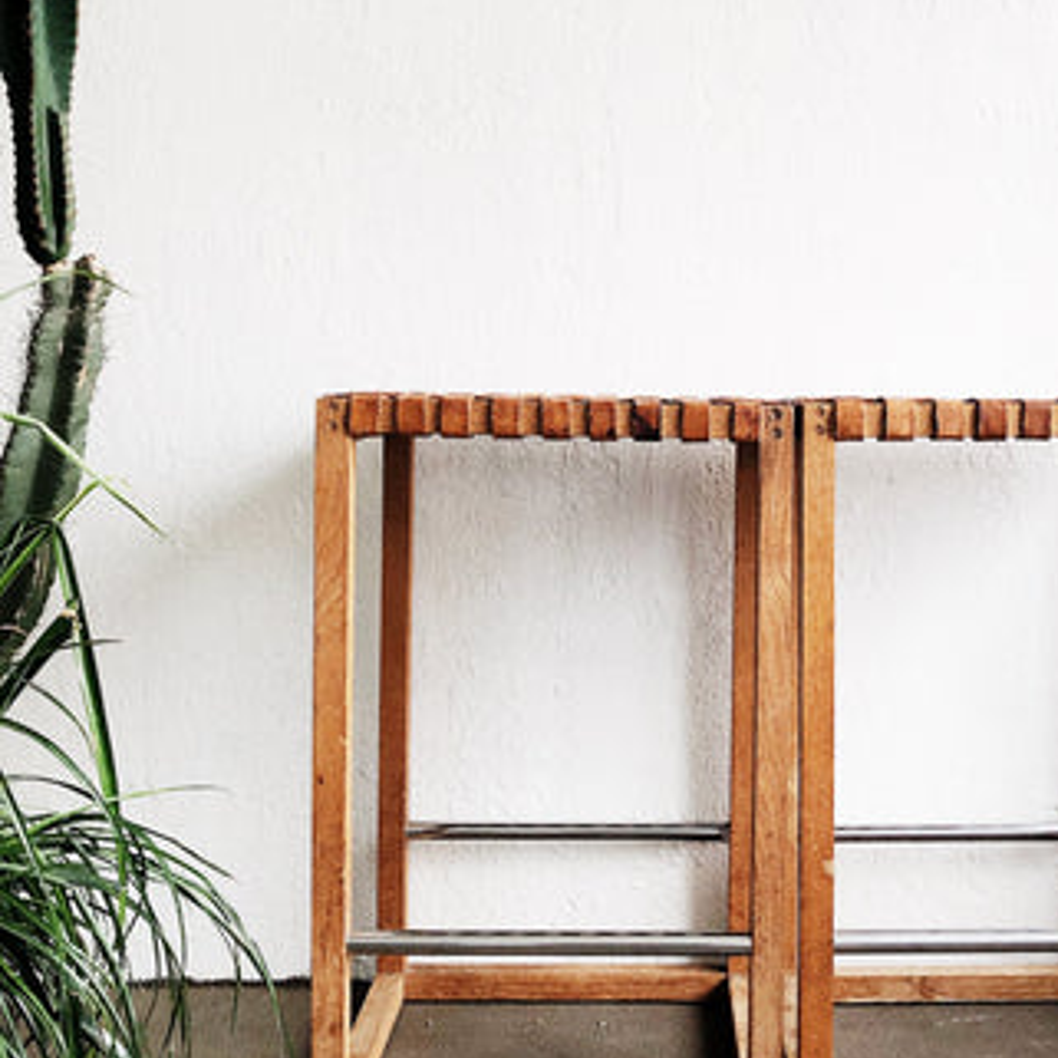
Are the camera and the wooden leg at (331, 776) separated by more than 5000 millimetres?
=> No.
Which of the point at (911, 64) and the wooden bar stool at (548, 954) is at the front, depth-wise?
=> The wooden bar stool at (548, 954).
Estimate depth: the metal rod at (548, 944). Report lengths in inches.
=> 79.8 inches.
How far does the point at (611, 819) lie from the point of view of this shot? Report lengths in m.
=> 2.421 metres.
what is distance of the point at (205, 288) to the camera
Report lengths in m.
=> 2.376 metres.
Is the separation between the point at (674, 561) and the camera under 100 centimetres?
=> No.
